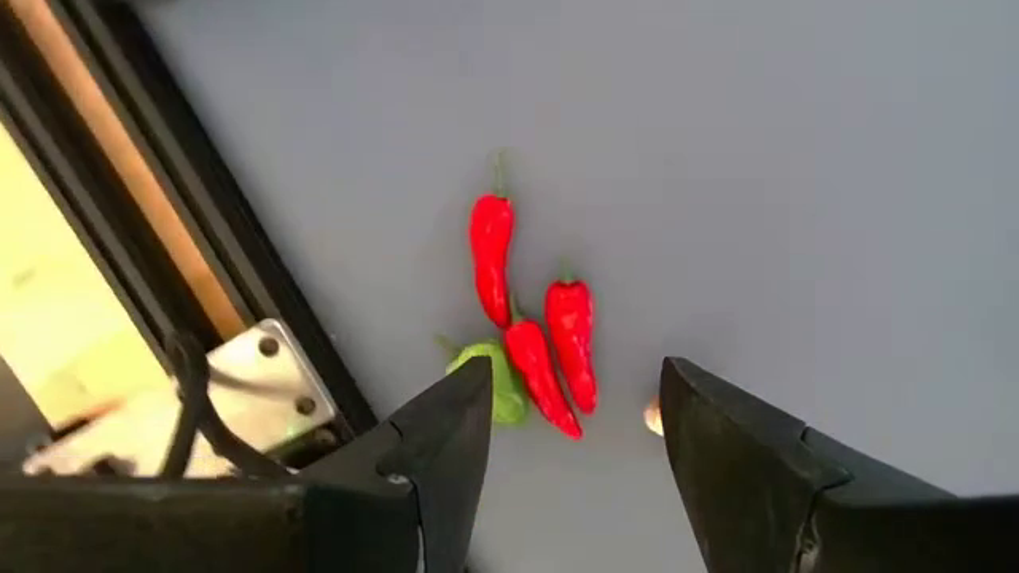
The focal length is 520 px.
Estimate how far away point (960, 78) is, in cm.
18.0
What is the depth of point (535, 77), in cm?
20.6
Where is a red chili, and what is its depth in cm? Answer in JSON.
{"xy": [567, 296], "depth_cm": 21.1}
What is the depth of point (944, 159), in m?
0.187
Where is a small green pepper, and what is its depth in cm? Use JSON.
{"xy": [507, 387], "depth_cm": 22.5}
